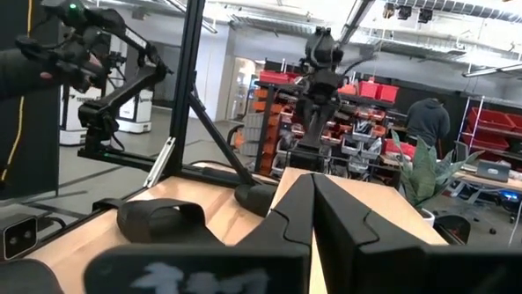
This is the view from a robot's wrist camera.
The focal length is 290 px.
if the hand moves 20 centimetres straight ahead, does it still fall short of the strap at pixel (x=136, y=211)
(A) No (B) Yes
B
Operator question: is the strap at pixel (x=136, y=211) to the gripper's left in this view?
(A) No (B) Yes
B
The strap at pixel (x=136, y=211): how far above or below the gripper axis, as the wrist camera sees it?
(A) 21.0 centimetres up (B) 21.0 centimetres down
B
